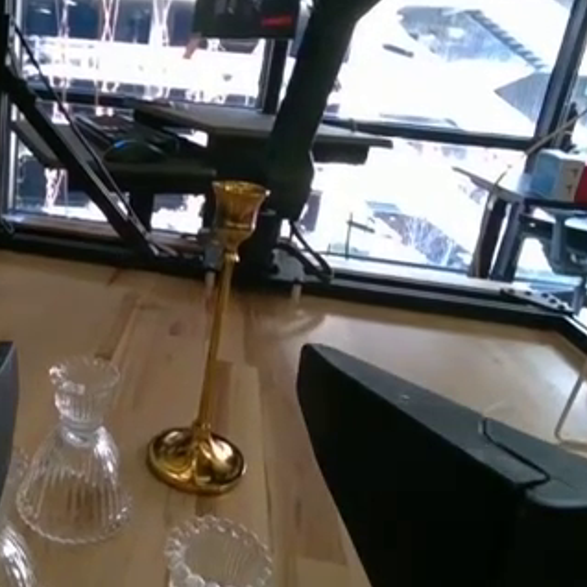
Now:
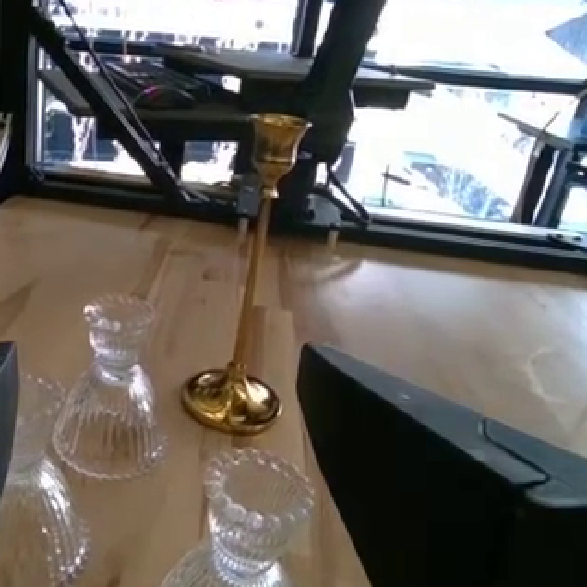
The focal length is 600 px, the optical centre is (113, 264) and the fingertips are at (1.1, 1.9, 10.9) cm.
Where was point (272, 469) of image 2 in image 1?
[232, 537]
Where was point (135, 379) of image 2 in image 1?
[100, 440]
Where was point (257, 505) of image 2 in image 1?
[216, 576]
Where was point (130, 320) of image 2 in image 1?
[94, 382]
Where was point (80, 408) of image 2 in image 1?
[45, 470]
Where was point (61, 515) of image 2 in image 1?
[23, 584]
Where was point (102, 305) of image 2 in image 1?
[67, 367]
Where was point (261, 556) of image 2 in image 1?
out of view
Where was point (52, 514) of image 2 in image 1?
[14, 582]
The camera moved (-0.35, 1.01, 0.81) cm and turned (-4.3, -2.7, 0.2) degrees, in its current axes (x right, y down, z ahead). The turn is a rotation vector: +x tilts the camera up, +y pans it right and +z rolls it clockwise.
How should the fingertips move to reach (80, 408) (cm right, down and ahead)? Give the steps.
Match in image 1: (45, 470)
Lens distortion: small, but the parallax is too slight for a reliable depth
Estimated depth ≈ 35.8 cm
Right of the camera = (x − centre x) × depth ÷ focal length = (80 − 113) × 35.8 ÷ 600 = -2.0 cm
Down from the camera = (y − centre y) × depth ÷ focal length = (408 − 264) × 35.8 ÷ 600 = 8.6 cm
From the fingertips = (right, down, depth) − fingertips = (-2.0, 8.6, 35.8) − (1.1, 1.9, 10.9) = (-3.1, 6.7, 24.9) cm
Is that point where the fingertips would close? no
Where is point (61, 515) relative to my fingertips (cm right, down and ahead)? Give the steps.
Match in image 1: (23, 584)
Lens distortion: small, but the parallax is too slight for a reliable depth
Estimated depth ≈ 28.5 cm
Right of the camera = (x − centre x) × depth ÷ focal length = (61 − 113) × 28.5 ÷ 600 = -2.5 cm
Down from the camera = (y − centre y) × depth ÷ focal length = (515 − 264) × 28.5 ÷ 600 = 11.9 cm
From the fingertips = (right, down, depth) − fingertips = (-2.5, 11.9, 28.5) − (1.1, 1.9, 10.9) = (-3.6, 10.0, 17.6) cm
Is that point where the fingertips would close? no
